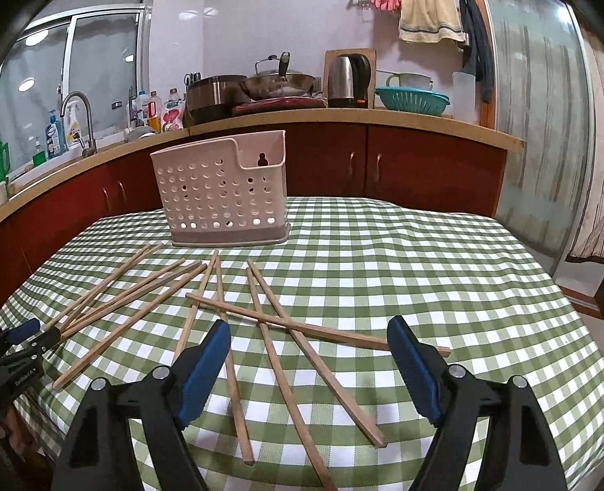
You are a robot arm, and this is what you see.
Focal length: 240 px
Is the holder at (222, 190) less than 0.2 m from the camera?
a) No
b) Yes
a
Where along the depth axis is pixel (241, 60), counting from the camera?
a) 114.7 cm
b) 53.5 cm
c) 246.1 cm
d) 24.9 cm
a
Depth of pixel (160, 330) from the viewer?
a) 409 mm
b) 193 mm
b
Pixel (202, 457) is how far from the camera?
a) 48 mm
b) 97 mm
b
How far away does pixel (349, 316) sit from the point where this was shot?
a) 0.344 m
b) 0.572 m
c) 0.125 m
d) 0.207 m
d
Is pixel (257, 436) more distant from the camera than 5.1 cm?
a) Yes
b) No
a
